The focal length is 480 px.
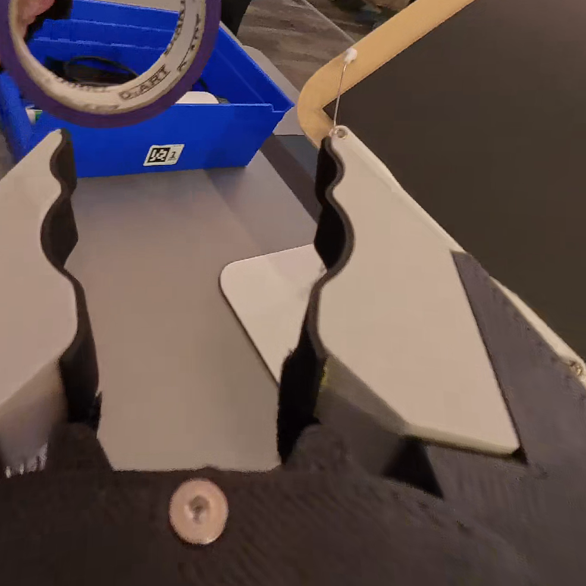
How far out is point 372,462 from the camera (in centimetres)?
7.8

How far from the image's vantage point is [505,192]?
0.331 meters

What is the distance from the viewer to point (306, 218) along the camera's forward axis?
1.890 feet

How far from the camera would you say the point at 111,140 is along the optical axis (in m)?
0.409

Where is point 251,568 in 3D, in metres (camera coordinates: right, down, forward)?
(-0.005, 0.025, 0.053)

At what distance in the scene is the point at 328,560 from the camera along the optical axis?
0.055 m

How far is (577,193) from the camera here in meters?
0.324

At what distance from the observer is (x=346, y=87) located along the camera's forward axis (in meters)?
0.375

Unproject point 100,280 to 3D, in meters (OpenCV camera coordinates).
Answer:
(-0.165, -0.013, 0.387)

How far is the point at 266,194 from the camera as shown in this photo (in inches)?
22.29

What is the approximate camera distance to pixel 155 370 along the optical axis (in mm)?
370

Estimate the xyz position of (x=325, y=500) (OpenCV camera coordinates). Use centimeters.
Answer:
(0.2, 2.0, 5.9)
